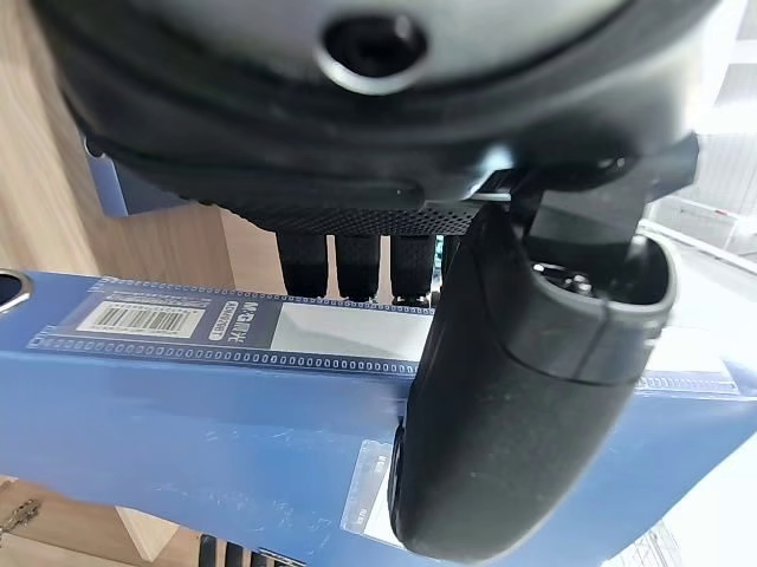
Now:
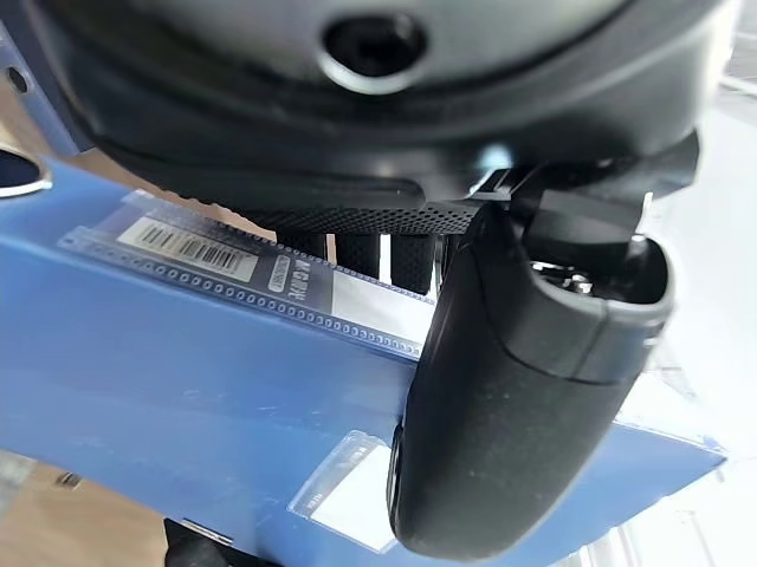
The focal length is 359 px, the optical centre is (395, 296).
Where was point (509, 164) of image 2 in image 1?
on the gripper
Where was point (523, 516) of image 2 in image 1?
on the gripper
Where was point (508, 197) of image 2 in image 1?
on the gripper
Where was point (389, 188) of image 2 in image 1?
on the gripper
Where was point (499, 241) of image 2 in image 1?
on the gripper
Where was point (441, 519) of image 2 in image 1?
on the gripper
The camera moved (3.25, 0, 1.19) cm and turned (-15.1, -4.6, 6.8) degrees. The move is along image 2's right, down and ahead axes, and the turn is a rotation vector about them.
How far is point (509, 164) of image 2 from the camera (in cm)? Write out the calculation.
In image 1: it moves with the camera, so can't triangulate
Estimated depth ≈ 5.4 cm
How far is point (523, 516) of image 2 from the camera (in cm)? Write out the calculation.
In image 1: it moves with the camera, so can't triangulate
Estimated depth ≈ 7.7 cm
